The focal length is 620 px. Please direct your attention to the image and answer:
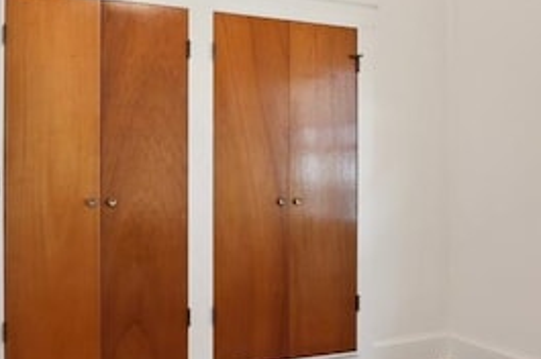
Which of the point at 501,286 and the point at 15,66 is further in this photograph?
the point at 501,286

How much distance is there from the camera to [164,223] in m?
3.27

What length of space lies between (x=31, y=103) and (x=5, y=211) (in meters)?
0.53

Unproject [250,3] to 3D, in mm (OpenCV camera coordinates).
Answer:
(-114, -994, 3492)

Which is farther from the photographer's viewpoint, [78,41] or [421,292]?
[421,292]

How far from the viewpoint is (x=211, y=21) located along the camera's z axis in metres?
3.39

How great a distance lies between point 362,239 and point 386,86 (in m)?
0.98

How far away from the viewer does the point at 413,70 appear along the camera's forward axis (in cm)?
399

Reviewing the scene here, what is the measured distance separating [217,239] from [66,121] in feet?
3.30

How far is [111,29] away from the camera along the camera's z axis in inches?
124

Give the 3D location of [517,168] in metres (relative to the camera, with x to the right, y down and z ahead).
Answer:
(1.43, -0.07, 3.57)

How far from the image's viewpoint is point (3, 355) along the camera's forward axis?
294 cm

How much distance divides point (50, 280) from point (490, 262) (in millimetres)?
2511

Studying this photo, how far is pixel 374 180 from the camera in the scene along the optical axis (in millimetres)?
3854

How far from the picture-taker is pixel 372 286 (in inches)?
151

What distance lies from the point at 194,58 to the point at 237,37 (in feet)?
0.94

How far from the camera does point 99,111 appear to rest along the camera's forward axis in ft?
10.2

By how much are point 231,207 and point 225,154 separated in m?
0.30

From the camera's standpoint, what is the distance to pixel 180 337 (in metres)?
3.31

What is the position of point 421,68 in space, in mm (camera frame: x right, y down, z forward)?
(985, -724, 4021)

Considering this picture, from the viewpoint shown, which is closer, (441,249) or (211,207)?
(211,207)
